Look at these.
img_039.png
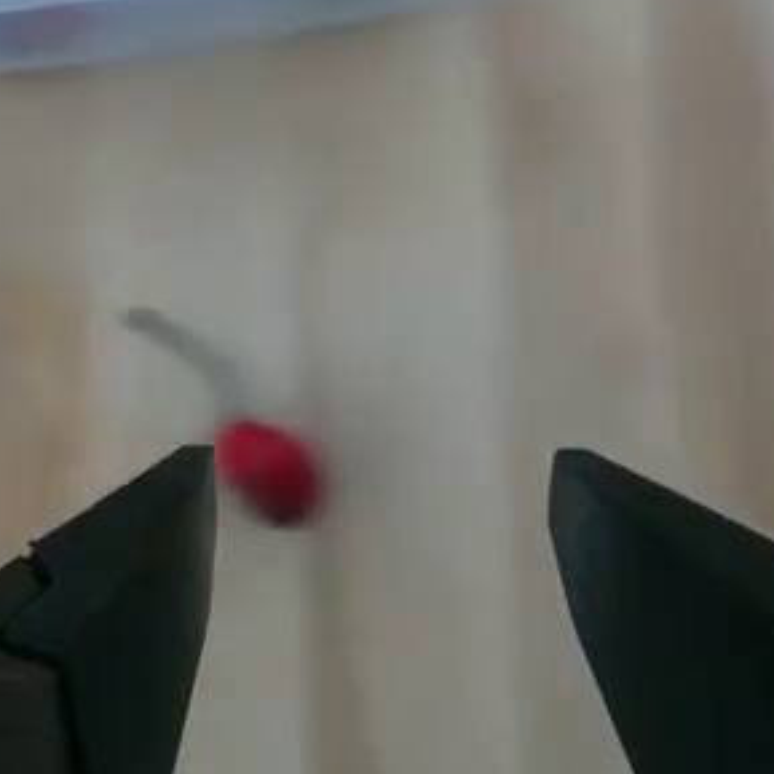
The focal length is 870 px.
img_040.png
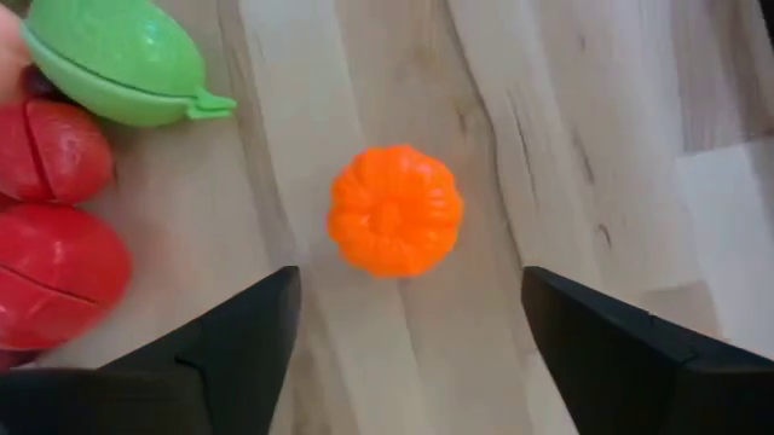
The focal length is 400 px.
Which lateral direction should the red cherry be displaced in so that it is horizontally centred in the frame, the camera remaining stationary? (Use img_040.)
right
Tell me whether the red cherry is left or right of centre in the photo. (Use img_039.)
left
